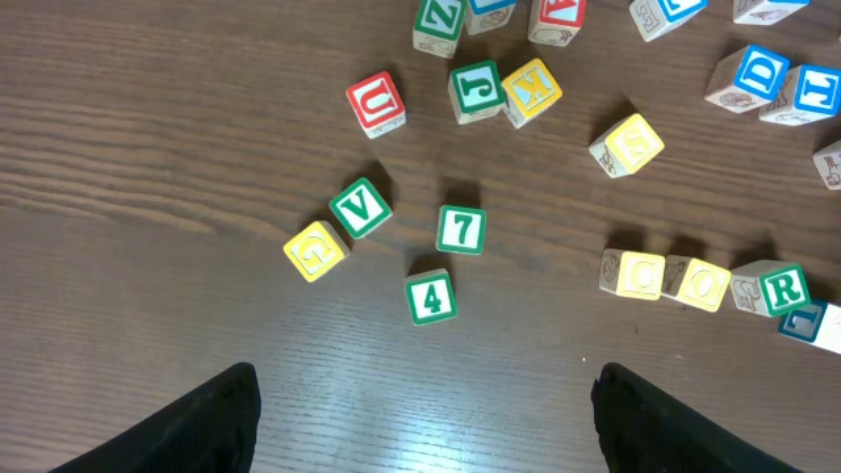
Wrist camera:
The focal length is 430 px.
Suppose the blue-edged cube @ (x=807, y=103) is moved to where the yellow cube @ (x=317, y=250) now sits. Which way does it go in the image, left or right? Left
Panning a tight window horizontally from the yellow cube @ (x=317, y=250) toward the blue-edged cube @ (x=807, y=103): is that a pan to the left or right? Right
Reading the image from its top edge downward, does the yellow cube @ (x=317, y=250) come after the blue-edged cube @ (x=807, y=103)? Yes
